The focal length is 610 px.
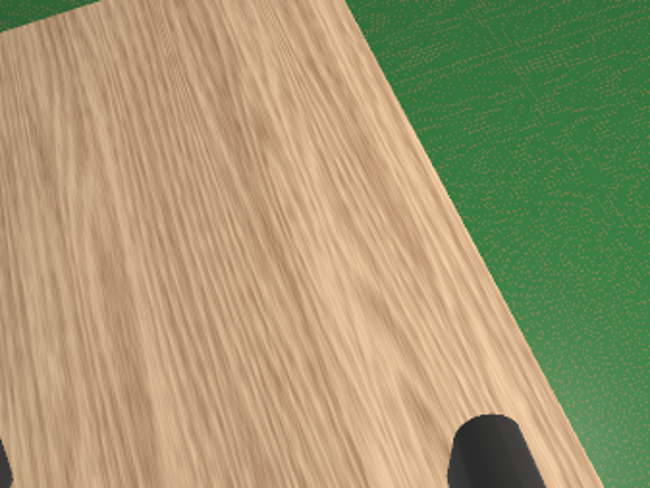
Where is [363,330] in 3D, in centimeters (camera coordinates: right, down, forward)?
(1.8, 4.2, 29.8)

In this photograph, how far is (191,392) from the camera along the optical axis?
0.287 meters

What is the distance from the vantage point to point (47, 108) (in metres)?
0.364

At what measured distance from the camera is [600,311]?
4.081ft

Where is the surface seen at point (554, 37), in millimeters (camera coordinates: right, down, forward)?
(552, -500, 1546)

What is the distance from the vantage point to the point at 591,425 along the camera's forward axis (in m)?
1.151

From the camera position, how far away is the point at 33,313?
30.7cm

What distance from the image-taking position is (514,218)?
133.7cm

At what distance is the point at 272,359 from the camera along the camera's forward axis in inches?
11.54

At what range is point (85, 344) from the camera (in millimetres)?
299

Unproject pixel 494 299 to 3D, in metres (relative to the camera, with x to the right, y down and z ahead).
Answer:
(0.081, 0.027, 0.303)

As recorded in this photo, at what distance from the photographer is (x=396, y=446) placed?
275 millimetres
